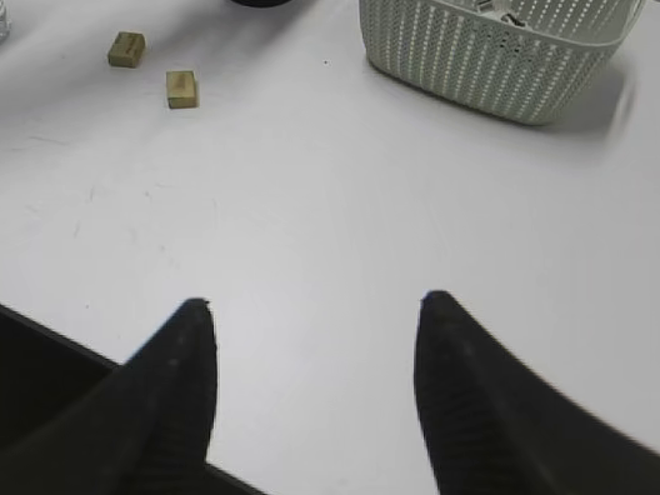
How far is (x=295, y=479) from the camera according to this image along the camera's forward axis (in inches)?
12.65

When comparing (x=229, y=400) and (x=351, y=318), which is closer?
(x=229, y=400)

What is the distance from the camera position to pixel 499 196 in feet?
1.45

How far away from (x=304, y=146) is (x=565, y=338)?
0.734 ft

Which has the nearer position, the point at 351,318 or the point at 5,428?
the point at 351,318

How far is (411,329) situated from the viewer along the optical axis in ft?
1.23

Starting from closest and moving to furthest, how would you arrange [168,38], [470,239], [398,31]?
[470,239]
[398,31]
[168,38]

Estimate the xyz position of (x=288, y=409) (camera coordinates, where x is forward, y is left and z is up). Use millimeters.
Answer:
(342, 23, -88)

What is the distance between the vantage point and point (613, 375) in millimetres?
365

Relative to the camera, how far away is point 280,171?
443mm

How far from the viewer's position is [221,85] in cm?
49.5

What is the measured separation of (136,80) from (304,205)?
18.7 centimetres

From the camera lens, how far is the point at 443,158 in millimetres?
461

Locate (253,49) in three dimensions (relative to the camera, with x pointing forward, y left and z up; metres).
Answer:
(0.525, 0.067, 0.172)

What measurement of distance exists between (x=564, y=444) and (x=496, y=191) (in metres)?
0.39

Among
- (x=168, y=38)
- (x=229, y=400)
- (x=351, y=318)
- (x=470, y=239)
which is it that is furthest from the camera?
(x=168, y=38)

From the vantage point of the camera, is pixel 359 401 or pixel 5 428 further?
pixel 5 428

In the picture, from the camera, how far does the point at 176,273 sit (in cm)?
38.8

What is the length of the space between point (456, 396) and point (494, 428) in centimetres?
1.7

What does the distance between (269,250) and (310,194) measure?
56mm

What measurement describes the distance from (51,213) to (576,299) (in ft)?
1.14

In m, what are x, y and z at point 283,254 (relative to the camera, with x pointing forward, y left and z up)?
(0.401, 0.031, -0.004)

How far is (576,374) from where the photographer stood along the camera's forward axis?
0.36m
